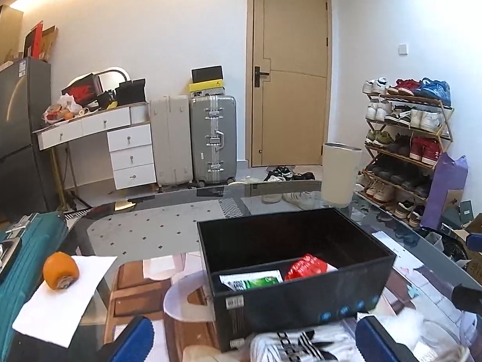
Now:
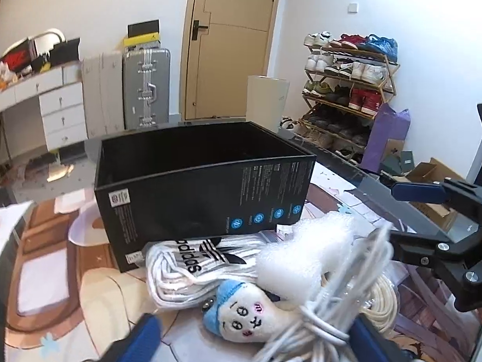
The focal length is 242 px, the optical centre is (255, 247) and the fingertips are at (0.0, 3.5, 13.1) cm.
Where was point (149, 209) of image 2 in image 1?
[258, 310]
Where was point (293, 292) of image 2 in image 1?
out of view
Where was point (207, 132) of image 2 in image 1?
[297, 221]
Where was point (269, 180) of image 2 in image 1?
[357, 281]
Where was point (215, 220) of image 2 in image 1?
[309, 316]
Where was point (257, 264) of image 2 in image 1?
out of view
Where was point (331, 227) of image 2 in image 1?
[407, 327]
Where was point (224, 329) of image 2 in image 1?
out of view
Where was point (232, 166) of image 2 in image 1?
[329, 274]
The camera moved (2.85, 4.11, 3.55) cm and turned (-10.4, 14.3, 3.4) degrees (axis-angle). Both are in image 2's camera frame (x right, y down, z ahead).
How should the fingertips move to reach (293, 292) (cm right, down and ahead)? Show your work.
Match in image 1: out of view, so can't triangulate
Depth by eye ≈ 13.0 cm
Right of the camera = (x - centre x) × depth / focal length = (293 - 255) × 13.0 / 242 = 2.0 cm
Down from the camera = (y - centre y) × depth / focal length = (292 - 247) × 13.0 / 242 = 2.4 cm
Offset = (right, down, depth) - fingertips = (2.0, 2.4, 13.0) - (0.0, 3.5, 13.1) = (2.0, -1.1, -0.1) cm
Between the fingers? maybe
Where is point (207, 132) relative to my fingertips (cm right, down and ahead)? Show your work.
Match in image 1: (297, 221)
Lens distortion: too large to triangulate
Depth by eye ≈ 24.3 cm
Right of the camera ≈ -5.3 cm
Down from the camera ≈ -12.8 cm
Offset = (right, down, depth) - fingertips = (-5.3, -12.8, 24.3) - (0.0, 3.5, 13.1) = (-5.3, -16.3, 11.2) cm
Between the fingers? no
